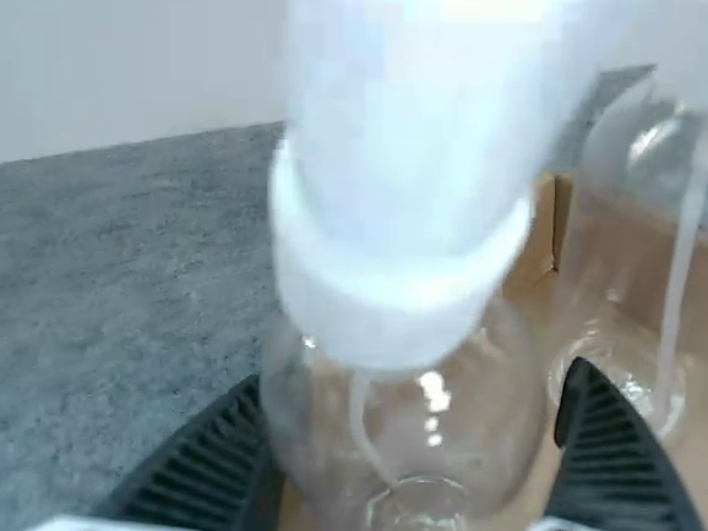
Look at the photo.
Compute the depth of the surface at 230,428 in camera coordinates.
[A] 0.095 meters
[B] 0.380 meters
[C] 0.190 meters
[A]
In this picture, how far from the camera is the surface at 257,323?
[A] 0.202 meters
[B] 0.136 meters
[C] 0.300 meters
[A]
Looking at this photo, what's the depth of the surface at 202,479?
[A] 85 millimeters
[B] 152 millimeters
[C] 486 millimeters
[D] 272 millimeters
[A]
